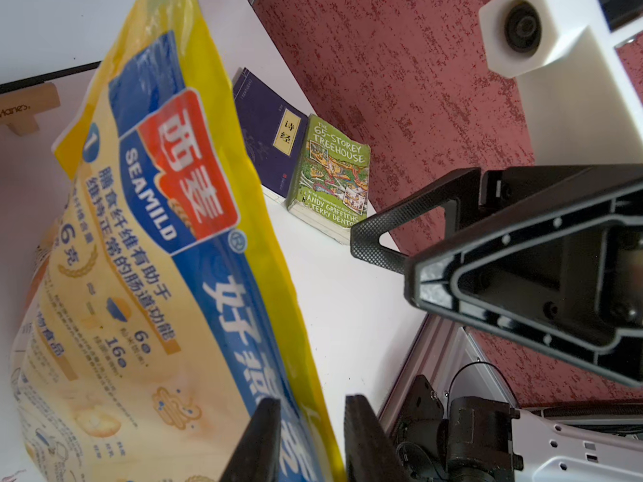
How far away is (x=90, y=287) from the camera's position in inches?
4.46

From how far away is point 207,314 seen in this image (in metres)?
0.10

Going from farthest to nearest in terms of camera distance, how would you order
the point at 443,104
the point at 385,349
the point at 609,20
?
the point at 443,104 > the point at 385,349 > the point at 609,20

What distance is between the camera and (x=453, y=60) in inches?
20.77

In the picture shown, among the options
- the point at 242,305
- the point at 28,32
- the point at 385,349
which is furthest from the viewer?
the point at 385,349

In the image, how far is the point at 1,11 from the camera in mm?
222

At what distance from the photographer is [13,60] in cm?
24.2

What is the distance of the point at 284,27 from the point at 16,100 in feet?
1.79

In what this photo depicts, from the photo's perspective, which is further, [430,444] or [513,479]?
[430,444]

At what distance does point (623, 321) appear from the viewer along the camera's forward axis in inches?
4.20

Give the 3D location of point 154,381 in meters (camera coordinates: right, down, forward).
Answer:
(-0.062, 0.049, 0.122)

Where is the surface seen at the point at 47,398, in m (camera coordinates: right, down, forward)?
(-0.124, 0.067, 0.147)

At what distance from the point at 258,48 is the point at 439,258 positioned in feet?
1.95

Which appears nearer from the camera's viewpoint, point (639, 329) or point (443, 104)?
point (639, 329)

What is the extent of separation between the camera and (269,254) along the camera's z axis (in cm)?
8.5

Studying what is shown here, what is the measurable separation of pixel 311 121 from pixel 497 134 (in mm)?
309

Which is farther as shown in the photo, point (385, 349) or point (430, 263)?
point (385, 349)

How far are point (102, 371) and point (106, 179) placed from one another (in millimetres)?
75

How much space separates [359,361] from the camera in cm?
47.4

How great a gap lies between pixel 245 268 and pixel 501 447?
1.281 ft

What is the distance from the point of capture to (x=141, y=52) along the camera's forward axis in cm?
9.0

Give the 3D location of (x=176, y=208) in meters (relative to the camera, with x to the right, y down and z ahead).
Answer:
(-0.042, -0.009, 0.093)

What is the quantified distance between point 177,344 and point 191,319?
1.4cm
